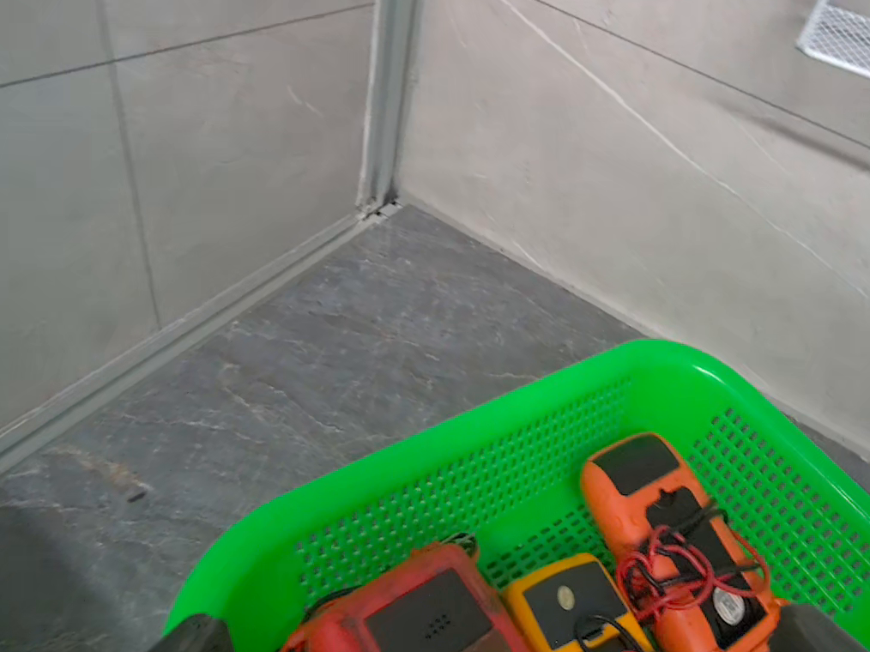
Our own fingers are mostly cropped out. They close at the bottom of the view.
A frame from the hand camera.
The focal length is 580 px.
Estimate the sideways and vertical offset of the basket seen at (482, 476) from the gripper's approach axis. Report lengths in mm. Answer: left 12 mm and down 145 mm
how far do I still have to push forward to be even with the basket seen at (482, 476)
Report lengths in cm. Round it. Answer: 21 cm
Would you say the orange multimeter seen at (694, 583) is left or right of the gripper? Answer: right
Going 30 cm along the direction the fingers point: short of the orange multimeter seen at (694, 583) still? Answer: no
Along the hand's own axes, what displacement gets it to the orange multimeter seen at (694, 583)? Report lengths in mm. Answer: right 112 mm, down 190 mm and forward 173 mm
